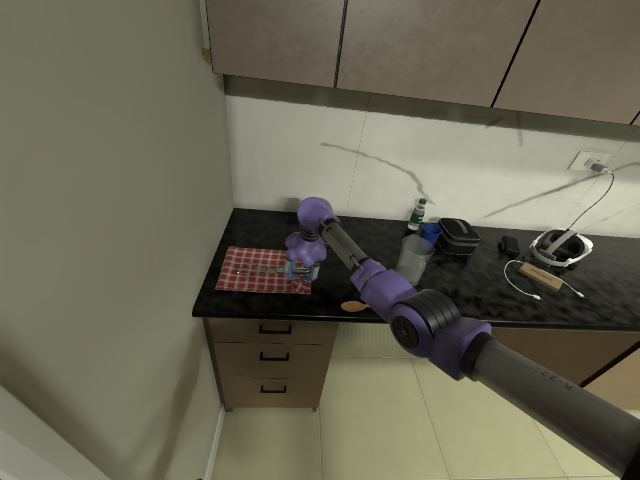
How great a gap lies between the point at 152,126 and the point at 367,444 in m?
1.584

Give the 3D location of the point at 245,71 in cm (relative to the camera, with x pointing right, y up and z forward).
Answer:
(-21.6, 48.9, 80.0)

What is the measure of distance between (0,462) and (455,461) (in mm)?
1685

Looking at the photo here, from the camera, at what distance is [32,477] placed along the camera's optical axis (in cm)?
31.9

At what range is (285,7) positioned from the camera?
72.0 cm

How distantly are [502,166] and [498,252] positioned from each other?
1.324 ft

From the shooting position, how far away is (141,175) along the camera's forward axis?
0.524 meters

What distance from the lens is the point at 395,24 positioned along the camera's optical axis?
0.751m

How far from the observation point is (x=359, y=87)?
83.8cm

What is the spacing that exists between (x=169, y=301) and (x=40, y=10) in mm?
562

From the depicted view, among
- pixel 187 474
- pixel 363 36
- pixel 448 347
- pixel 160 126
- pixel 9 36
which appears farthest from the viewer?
pixel 187 474

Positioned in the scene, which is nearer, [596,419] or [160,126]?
[596,419]

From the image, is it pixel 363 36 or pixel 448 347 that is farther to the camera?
pixel 363 36

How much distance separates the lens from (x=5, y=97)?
0.273m

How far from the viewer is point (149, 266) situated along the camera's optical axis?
57.7 centimetres

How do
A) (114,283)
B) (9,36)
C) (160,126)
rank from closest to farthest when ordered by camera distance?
(9,36) → (114,283) → (160,126)

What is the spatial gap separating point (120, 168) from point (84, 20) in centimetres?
19.7

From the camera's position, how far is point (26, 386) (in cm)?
31.6

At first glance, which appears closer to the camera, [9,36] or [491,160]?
[9,36]

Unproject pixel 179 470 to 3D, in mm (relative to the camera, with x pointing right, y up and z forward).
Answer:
(-426, -700, 837)

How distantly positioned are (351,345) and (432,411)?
561 millimetres

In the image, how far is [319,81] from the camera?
824 mm

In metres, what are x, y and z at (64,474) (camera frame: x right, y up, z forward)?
(-0.337, -0.309, 0.364)
